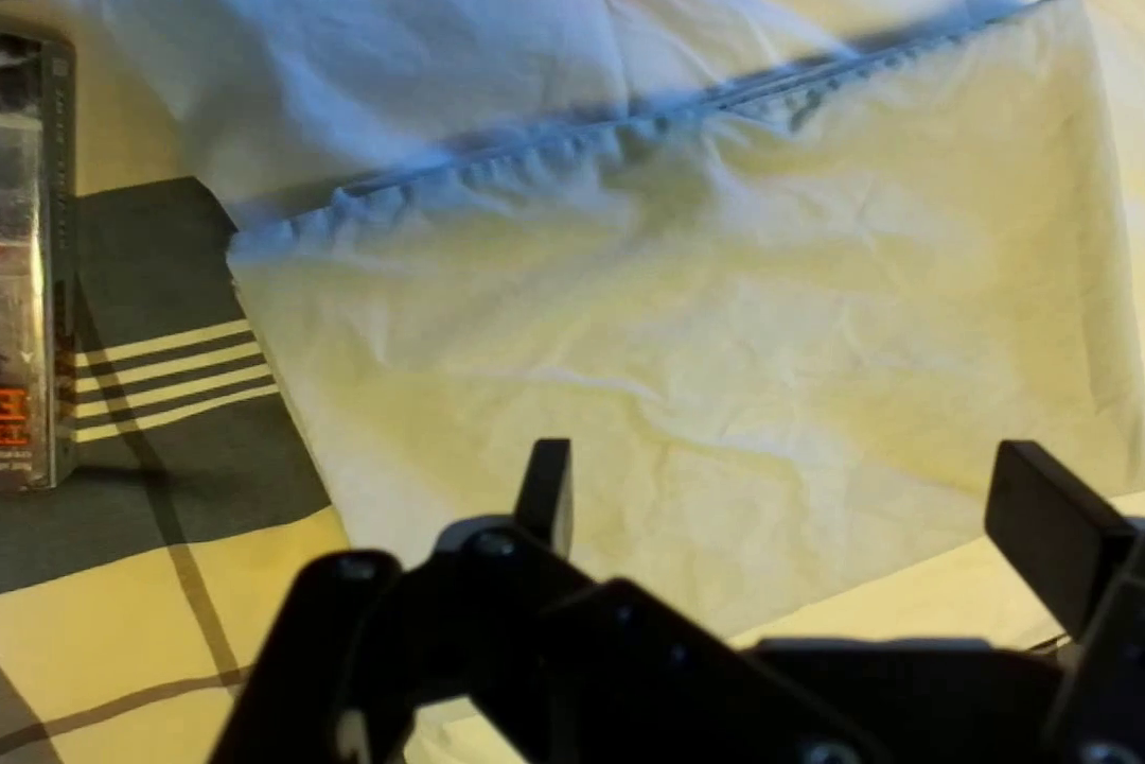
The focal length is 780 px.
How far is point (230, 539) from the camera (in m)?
0.356
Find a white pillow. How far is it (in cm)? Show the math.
Pixel: (773, 288)
Edges: (320, 471), (1123, 252)
Size in the image = √((1123 - 320)² + (471 - 252)²) = 832 px
True size ≈ 35.4 cm
Distance from the camera = focal length · true size / size in the image = 780 · 35.4 / 832 = 33.2 cm
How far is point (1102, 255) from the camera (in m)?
0.348
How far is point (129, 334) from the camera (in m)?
0.328
